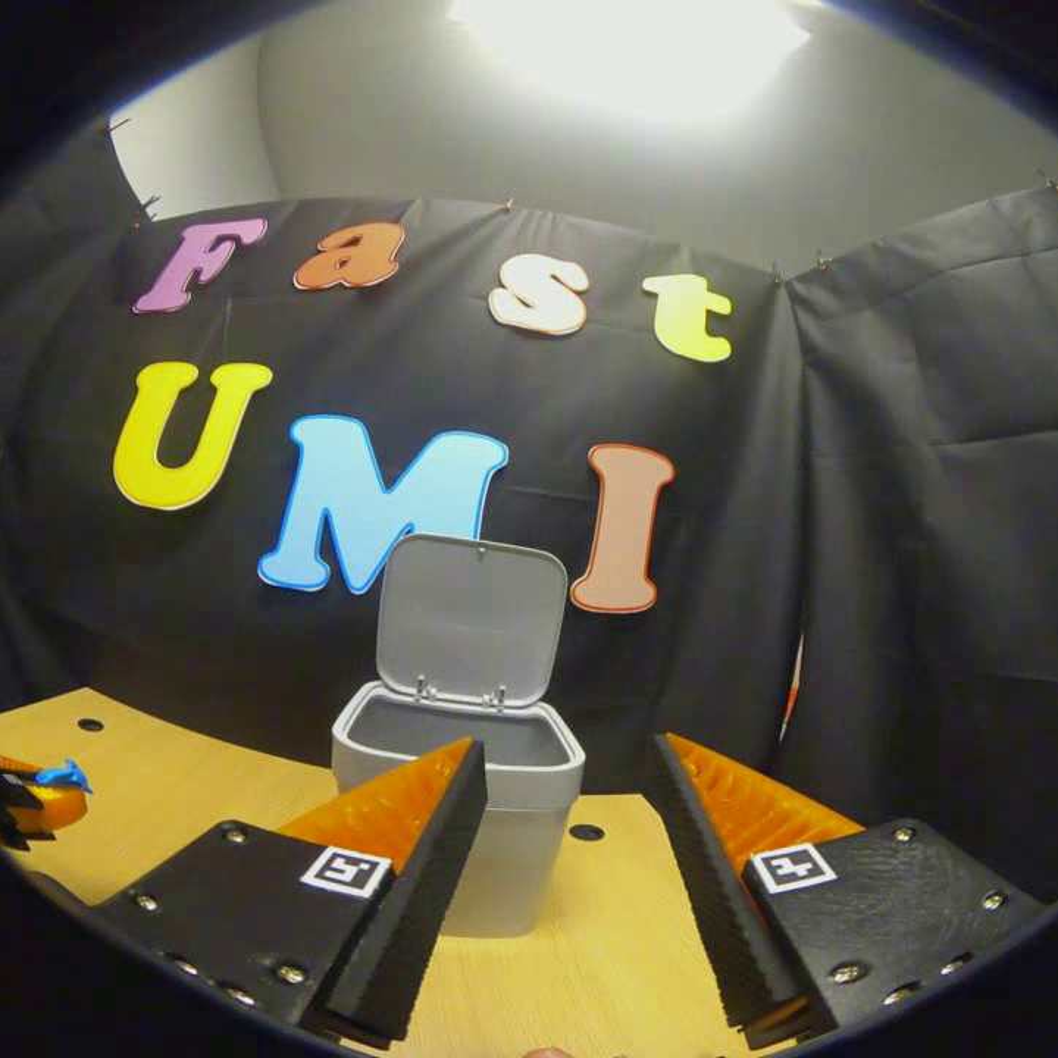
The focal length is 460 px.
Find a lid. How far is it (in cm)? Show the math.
Location: (475, 592)
Opposite edges: (380, 610), (559, 633)
Span in the image = sqrt((559 - 380)^2 + (633 - 610)^2) = 180 px
Real span ≈ 19.5 cm
Depth = focal length * real span / span in the image = 460 * 19.5 / 180 = 49.8 cm
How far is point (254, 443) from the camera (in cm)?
59.3
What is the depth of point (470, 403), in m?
0.71
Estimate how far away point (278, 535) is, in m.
0.59
